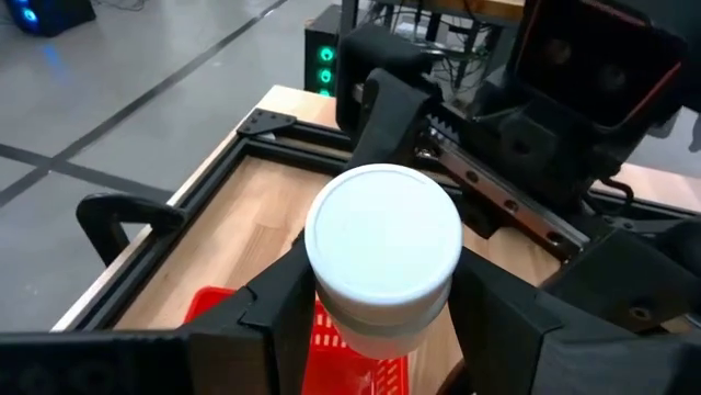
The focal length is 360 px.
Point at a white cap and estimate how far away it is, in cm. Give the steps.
Position in the image: (383, 230)
Edge pixels: (383, 165), (383, 324)
Span in the image = 324 - 165 = 159 px
Actual span ~ 3.7 cm
Depth = focal length * actual span / span in the image = 360 * 3.7 / 159 = 8.4 cm
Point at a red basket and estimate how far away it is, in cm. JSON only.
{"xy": [342, 373], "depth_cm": 27.5}
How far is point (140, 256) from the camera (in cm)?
31.7
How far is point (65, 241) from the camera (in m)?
1.32
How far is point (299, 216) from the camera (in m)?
0.39
